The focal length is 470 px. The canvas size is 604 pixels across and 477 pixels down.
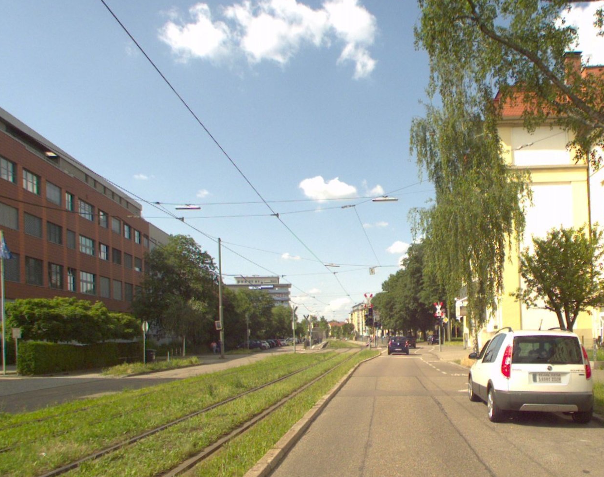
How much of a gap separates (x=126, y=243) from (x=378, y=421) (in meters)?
70.6

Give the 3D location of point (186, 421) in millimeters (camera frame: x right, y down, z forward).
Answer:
(-2071, 3280, 8508)

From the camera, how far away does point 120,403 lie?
11805 mm

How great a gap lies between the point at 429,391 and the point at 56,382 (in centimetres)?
1738

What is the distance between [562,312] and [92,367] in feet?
88.2

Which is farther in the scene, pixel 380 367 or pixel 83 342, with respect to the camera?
pixel 83 342

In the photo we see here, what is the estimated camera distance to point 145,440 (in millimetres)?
7041

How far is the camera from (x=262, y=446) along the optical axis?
5845 mm

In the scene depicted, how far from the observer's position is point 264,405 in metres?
10.1

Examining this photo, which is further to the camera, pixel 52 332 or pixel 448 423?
pixel 52 332

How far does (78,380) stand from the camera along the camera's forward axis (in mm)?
23056

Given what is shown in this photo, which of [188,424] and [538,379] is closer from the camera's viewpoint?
[538,379]

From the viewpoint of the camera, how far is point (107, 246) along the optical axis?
67.6 m

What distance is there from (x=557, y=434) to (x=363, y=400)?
484 cm

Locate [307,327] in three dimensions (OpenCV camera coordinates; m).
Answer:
(1.10, 13.18, 69.70)

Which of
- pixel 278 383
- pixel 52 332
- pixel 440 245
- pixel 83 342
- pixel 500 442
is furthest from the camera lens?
pixel 83 342

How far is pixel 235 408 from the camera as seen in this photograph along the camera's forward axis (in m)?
9.76

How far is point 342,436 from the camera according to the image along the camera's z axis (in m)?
6.67

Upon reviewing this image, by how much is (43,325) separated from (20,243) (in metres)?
26.9

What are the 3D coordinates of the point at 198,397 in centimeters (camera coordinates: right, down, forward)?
(-250, 388, 1163)

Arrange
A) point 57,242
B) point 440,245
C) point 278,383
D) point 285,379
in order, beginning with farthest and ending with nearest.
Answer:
point 57,242, point 440,245, point 285,379, point 278,383

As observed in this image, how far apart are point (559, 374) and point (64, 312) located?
1036 inches

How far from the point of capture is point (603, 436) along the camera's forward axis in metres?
5.98
